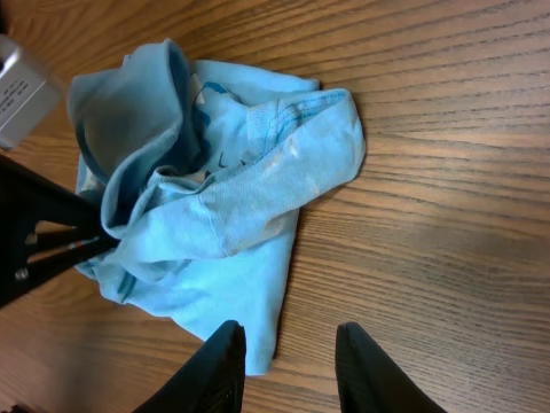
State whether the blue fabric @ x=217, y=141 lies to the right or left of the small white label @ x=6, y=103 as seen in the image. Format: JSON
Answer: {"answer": "right"}
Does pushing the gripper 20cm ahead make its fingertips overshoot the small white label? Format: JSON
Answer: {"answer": true}
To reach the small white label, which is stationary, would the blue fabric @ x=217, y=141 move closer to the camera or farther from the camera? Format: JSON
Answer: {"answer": "closer"}
